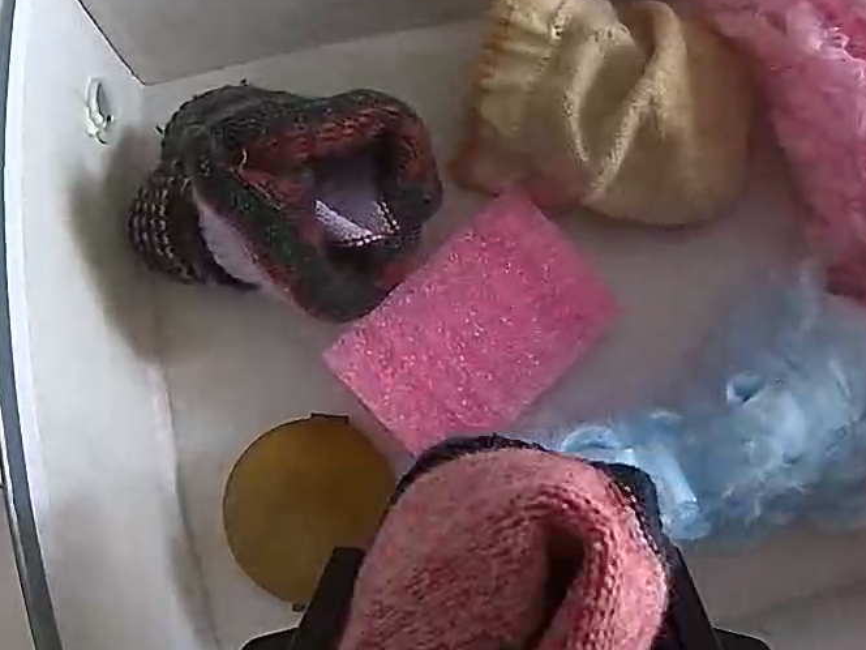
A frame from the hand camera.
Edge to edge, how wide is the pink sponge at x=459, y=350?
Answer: 0.045 metres
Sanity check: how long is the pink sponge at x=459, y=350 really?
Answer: 0.068 metres
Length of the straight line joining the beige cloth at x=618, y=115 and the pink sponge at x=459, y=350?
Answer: 0.071 metres
